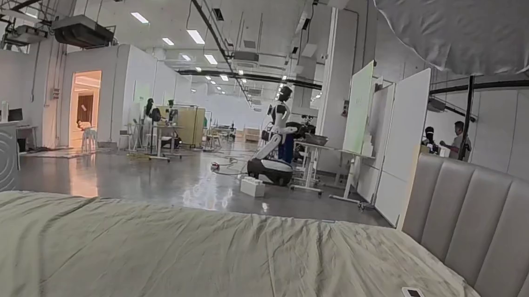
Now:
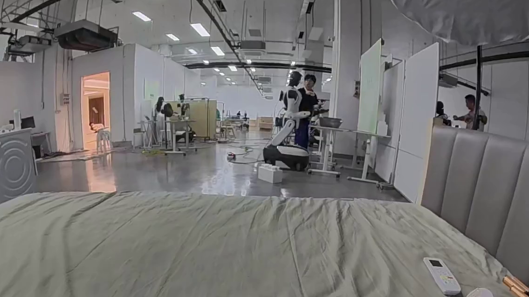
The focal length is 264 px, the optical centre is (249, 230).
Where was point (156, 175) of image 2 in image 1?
[139, 179]
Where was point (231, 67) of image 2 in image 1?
[223, 76]
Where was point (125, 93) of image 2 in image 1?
[115, 93]
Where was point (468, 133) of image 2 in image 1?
[454, 163]
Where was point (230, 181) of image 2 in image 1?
[212, 192]
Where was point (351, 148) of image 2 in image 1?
[334, 166]
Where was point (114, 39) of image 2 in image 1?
[110, 38]
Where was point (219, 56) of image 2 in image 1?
[212, 64]
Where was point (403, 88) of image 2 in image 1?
[391, 111]
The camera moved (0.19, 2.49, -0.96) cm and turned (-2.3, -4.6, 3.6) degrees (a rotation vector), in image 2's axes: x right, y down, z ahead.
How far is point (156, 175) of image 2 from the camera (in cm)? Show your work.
Match in image 1: (139, 179)
Lens distortion: too large to triangulate
Estimated depth: about 376.1 cm
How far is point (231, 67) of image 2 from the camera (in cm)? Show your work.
Match in image 1: (223, 76)
Lens distortion: too large to triangulate
Estimated depth: about 641.4 cm
